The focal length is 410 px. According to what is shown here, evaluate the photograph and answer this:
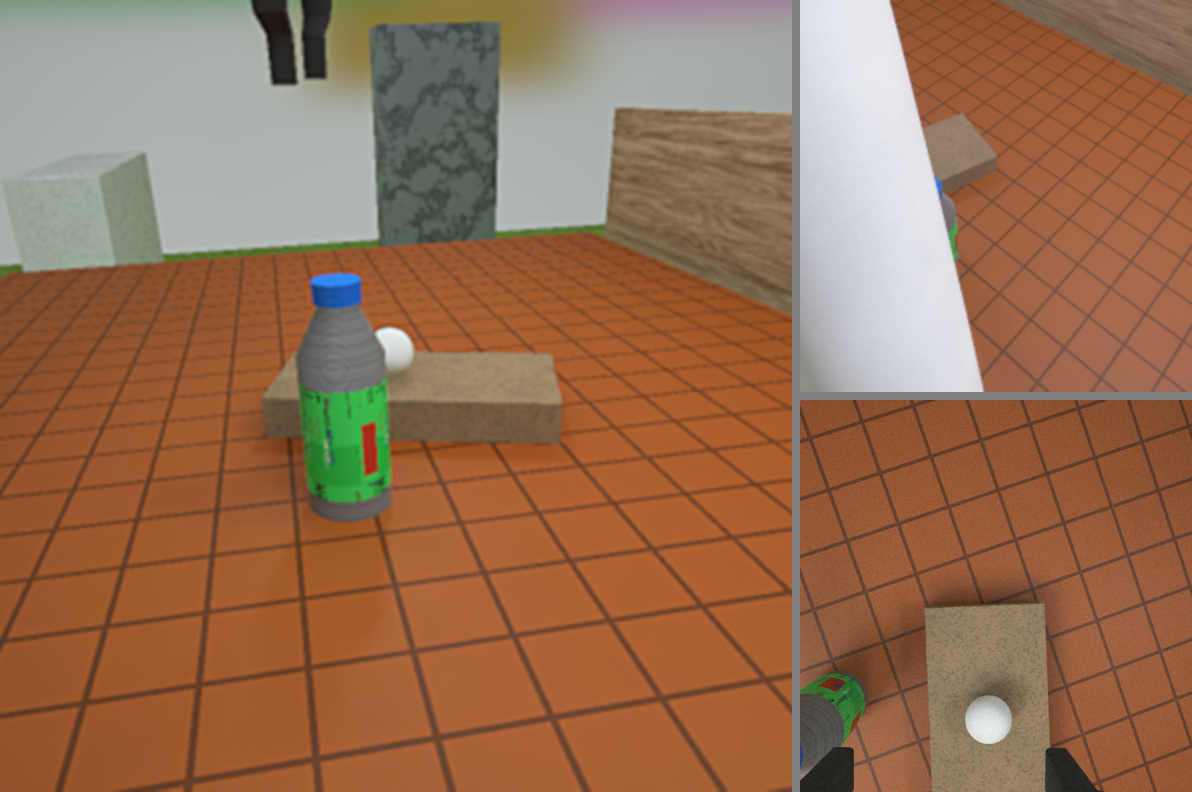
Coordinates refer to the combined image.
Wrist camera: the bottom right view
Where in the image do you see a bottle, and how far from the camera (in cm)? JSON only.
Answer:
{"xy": [805, 730], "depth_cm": 26.4}

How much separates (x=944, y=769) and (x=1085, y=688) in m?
0.16

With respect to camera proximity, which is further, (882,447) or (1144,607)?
(1144,607)

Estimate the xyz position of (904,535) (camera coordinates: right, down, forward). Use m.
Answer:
(-0.089, -0.058, 0.395)

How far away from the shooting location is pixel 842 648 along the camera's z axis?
0.39 m

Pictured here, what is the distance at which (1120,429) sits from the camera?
0.42m

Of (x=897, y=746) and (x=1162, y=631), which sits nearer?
(x=897, y=746)

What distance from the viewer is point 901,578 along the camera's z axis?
15.55 inches

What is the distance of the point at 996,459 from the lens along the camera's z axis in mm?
404

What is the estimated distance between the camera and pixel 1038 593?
16.16 inches

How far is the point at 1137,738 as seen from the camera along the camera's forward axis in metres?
0.42

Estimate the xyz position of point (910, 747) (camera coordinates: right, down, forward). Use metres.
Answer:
(-0.084, 0.148, 0.397)

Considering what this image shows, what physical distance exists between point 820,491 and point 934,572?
0.438 ft

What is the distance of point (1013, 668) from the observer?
372 millimetres

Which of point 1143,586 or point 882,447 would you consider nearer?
point 882,447

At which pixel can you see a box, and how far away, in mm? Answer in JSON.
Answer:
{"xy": [978, 668], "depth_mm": 369}

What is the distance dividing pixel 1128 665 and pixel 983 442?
0.27 meters

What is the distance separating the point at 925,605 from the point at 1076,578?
0.15 m

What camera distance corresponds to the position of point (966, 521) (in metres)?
0.40

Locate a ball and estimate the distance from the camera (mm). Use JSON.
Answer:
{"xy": [987, 719], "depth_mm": 331}
